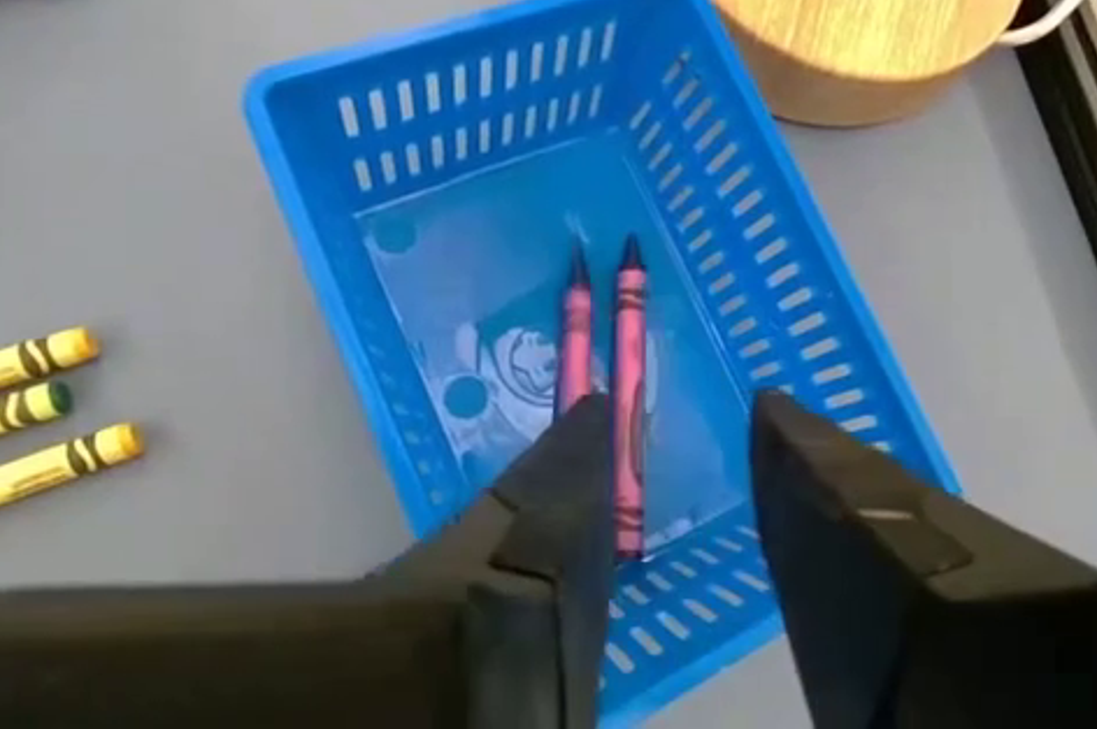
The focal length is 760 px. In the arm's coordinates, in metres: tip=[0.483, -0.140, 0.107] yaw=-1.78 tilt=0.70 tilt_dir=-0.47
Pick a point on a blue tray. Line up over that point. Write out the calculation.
Blue tray: at (468, 91)
Going straight down, the gripper lands at: (560, 492)
Gap right in the picture ≈ -0.033 m
Gap up in the picture ≈ 0.095 m
Picture right, in the arm's axes = (cos(yaw), sin(yaw)) = (cos(-1.78), sin(-1.78)) = (-0.208, -0.978)
Picture up, in the arm's axes = (-sin(yaw), cos(yaw)) = (0.978, -0.208)
Move = gap right × picture right + gap up × picture up = -0.033 × (-0.208, -0.978) + 0.095 × (0.978, -0.208) = (0.100, 0.013) m
Goal = tip + move = (0.483, -0.140) + (0.100, 0.013) = (0.583, -0.127) m
Distance to move = √(0.100² + 0.013²) = 0.101 m
Lined up already (within 0.02 m)? 0.101 ≥ 0.02, so no
